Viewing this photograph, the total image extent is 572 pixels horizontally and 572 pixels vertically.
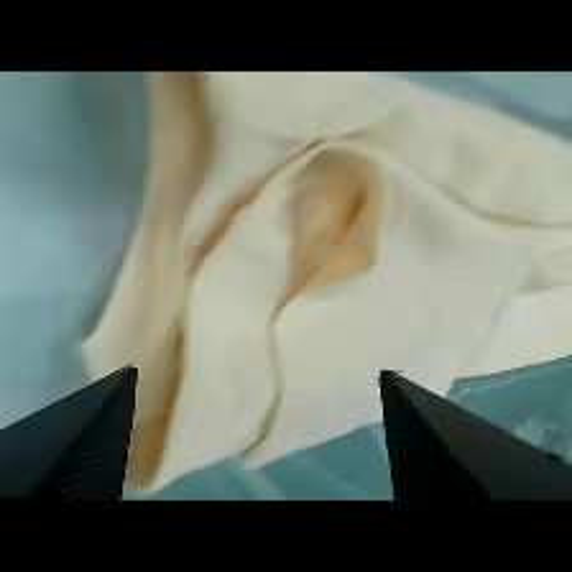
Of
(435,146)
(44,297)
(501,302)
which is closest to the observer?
(44,297)

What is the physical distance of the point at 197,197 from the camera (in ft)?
0.724

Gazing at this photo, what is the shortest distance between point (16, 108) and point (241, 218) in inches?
3.63

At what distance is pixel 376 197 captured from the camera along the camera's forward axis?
28.6 centimetres

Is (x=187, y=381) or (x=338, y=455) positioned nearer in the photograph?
(x=187, y=381)

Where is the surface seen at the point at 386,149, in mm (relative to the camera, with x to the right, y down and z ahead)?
(54, -66, 277)

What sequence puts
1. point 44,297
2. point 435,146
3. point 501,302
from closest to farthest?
point 44,297 < point 435,146 < point 501,302

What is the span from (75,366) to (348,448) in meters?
0.197

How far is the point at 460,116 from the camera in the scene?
30.2 centimetres

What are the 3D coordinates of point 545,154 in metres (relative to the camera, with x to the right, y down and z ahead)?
(0.168, -0.086, 0.371)

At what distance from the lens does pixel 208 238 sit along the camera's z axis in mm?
233

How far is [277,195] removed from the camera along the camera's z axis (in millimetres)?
246

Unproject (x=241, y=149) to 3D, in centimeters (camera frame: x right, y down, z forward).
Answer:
(-0.9, -5.3, 22.2)

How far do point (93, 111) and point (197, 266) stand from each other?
7.1 cm

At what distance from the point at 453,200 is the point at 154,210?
0.594 ft

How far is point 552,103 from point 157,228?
25.7 cm

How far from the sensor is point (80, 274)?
0.207 meters

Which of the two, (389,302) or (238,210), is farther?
(389,302)

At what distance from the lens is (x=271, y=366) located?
285 millimetres

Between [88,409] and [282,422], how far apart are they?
0.741ft

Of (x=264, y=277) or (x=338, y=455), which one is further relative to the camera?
(x=338, y=455)

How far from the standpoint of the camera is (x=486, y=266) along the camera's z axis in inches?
14.98

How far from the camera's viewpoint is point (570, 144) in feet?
1.263
